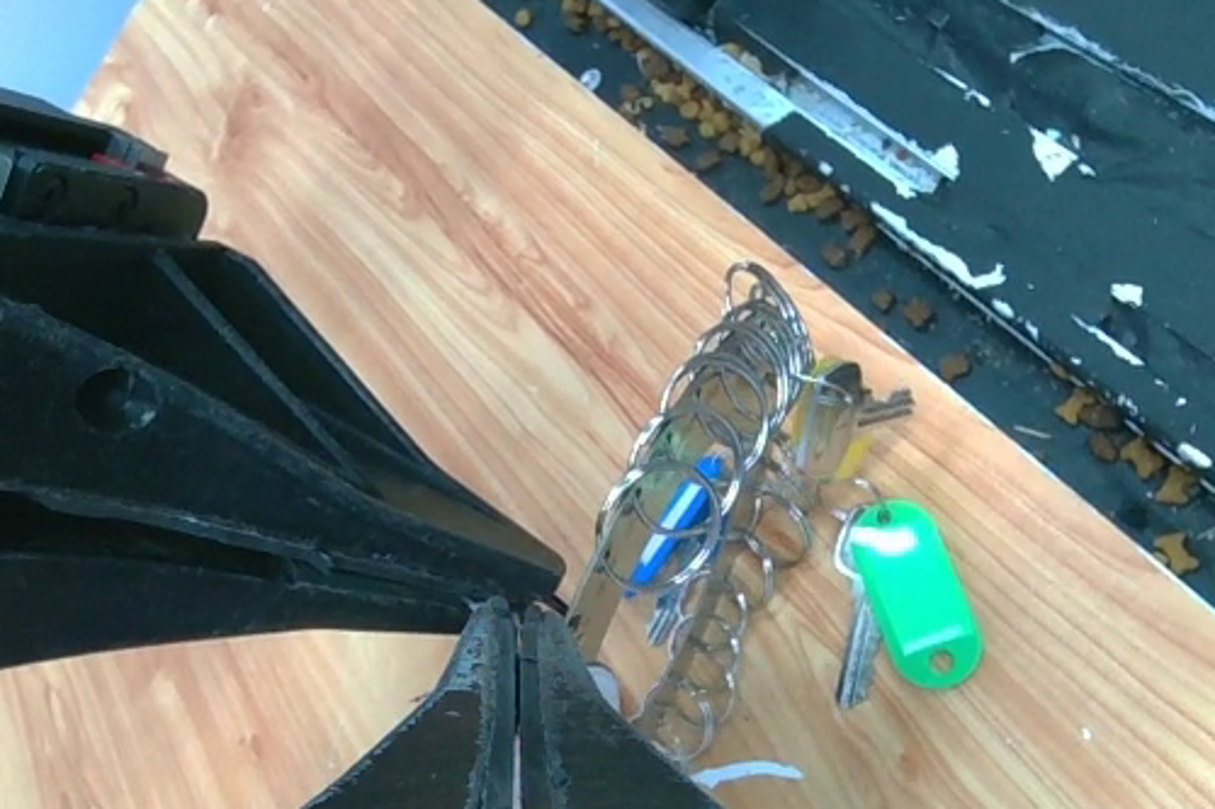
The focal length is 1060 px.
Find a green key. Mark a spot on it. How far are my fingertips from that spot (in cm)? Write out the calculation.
Where the fingertips would meet: at (524, 631), depth ≈ 14.9 cm
Green key: at (905, 569), depth ≈ 24.9 cm
Forward = object depth - fingertip depth = 24.9 - 14.9 = 10.0 cm
Right of the fingertips ≈ 8.9 cm
Down from the fingertips ≈ -0.3 cm
Straight-line distance = √(forward² + right² + down²) = √(10.0² + 8.9² + (-0.3)²) = 13.4 cm
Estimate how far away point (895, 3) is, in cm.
30.4
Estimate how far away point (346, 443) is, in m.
0.164
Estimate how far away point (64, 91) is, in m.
0.647
